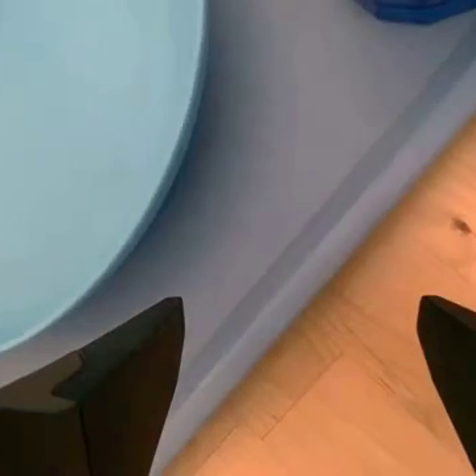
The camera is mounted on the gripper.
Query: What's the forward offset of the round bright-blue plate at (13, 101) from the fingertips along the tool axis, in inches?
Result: Approximately 4.6in.
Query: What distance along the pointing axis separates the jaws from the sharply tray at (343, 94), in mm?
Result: 71mm from the fingertips.
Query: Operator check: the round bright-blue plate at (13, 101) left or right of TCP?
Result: Confirmed: left.
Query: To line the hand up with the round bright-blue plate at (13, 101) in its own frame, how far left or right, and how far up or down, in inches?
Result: The gripper should go 5.0in left and 1.8in up.
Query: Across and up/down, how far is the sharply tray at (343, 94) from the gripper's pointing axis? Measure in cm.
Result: Move 2.1cm right and 5.0cm up.
